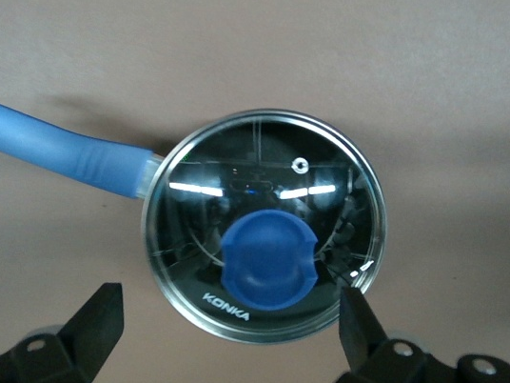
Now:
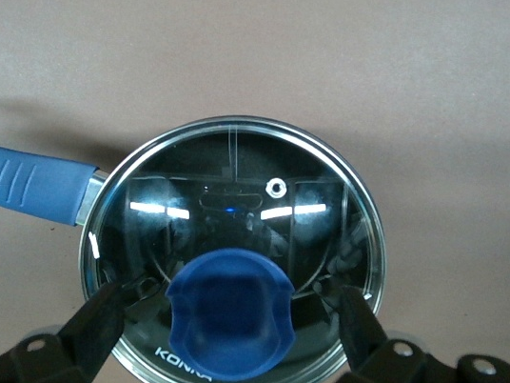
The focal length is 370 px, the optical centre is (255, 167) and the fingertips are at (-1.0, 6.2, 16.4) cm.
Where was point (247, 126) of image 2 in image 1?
[276, 117]
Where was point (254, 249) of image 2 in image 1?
[285, 211]
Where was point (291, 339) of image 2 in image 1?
[314, 278]
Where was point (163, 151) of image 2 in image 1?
[209, 137]
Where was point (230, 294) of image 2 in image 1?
[268, 245]
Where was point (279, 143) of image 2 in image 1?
[301, 131]
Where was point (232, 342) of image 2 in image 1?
[269, 281]
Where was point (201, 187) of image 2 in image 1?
[231, 169]
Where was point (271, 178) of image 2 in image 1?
[294, 158]
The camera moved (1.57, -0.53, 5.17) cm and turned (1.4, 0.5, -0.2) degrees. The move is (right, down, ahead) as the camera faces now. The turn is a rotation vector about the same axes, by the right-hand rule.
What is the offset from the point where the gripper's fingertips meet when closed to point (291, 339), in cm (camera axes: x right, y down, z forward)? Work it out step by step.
In image 1: (314, 278)
Lens distortion: small
With the camera's turn undone = (314, 278) rotated by (-1.4, -0.5, 0.2) degrees = (311, 288)
Disparity in y = 288 - 339 = -51 px
Pixels from centre = 288 - 167 = 121 px
Depth = (focal length · move down - pixels from centre · move ahead) / disparity = (370 · (-0.53) - 121 · 5.17) / (-51) = (-196.1 - 625.57) / (-51) = -821.67 / (-51) = 16.1 cm
Right of the camera = (x - centre x) · depth / focal length = (291 - 255) · 16.1 / 370 = 1.6 cm
Down from the camera = (y - centre y) · depth / focal length = (339 - 167) · 16.1 / 370 = 7.5 cm
Offset = (right, down, depth) - fingertips = (1.6, 7.5, 16.1) - (-1.0, 6.2, 16.4) = (2.6, 1.3, -0.3) cm
Is that point where the fingertips would close? maybe
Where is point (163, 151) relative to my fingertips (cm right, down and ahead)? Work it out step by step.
In image 1: (209, 137)
Lens distortion: small
With the camera's turn undone = (209, 137) rotated by (-1.4, -0.5, 0.2) degrees = (206, 146)
Disparity in x = 206 - 163 = 43 px
Pixels from centre = 206 - 255 = -49 px
Depth = (focal length · move right - pixels from centre · move ahead) / disparity = (370 · 1.57 - (-49) · 5.17) / 43 = (580.9 - (-253.33)) / 43 = 834.23 / 43 = 19.4 cm
Right of the camera = (x - centre x) · depth / focal length = (163 - 255) · 19.4 / 370 = -4.8 cm
Down from the camera = (y - centre y) · depth / focal length = (151 - 167) · 19.4 / 370 = -0.8 cm
Offset = (right, down, depth) - fingertips = (-4.8, -0.8, 19.4) - (-1.0, 6.2, 16.4) = (-3.8, -7.0, 3.0) cm
Is that point where the fingertips would close? no
